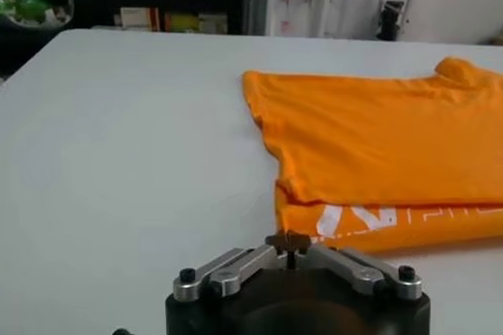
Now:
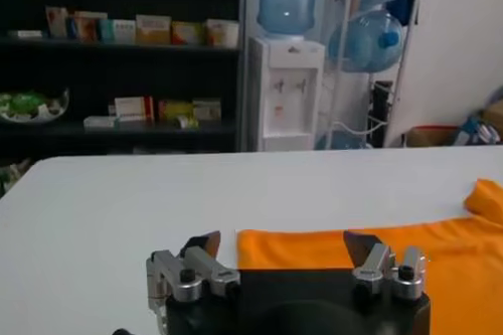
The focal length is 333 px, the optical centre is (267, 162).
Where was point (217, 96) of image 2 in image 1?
[223, 9]
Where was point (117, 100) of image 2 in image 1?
[122, 9]
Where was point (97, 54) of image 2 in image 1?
out of view
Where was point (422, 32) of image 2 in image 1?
out of view
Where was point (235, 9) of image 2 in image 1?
out of view
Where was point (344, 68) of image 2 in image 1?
out of view
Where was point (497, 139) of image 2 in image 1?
hidden
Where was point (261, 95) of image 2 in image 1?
[266, 6]
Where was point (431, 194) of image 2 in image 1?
[407, 65]
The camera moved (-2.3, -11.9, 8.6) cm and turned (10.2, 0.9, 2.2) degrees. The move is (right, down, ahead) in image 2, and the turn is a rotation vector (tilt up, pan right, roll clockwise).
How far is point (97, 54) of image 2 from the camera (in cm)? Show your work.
Same point in image 1: out of view, so can't triangulate
Depth by eye ≈ 156.3 cm
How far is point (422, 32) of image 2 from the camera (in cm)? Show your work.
Same point in image 1: out of view, so can't triangulate
Depth by eye ≈ 190.3 cm
